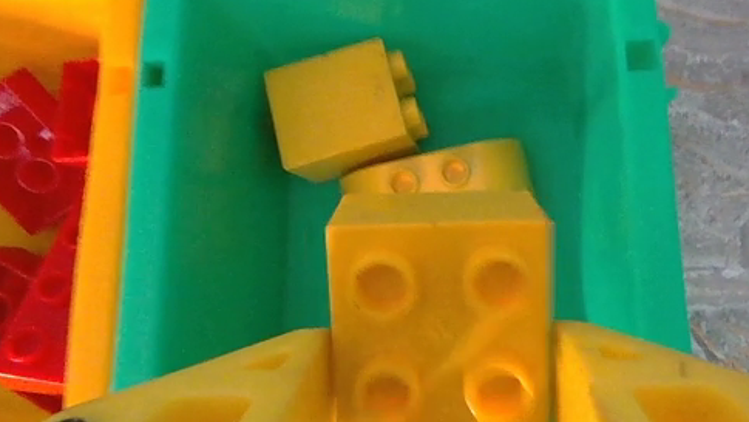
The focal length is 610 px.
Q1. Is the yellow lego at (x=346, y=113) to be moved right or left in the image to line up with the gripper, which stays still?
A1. right

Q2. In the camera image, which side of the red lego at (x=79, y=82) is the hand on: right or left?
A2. right

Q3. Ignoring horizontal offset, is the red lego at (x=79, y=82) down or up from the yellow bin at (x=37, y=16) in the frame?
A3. down

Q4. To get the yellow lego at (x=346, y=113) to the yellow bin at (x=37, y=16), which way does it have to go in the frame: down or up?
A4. up

